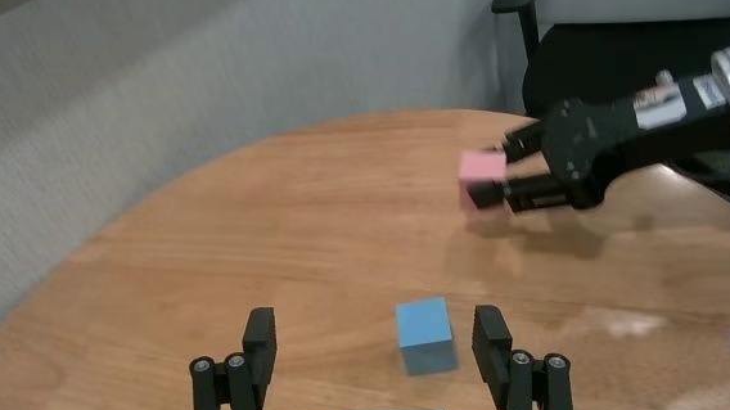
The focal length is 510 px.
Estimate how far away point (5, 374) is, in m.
0.384
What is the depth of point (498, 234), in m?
0.367
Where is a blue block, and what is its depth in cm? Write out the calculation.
Position in the image: (423, 325)
Edges: (419, 301), (432, 372)
Apparent size = sqrt((432 - 419)^2 + (372 - 301)^2) = 72 px
Actual size: about 4.1 cm
Distance = focal length * actual size / apparent size = 510 * 4.1 / 72 = 29.0 cm
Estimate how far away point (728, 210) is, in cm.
33.1
